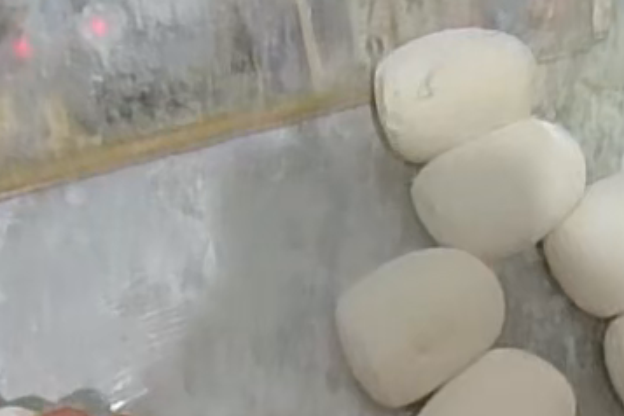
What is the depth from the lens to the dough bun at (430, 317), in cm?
38.7
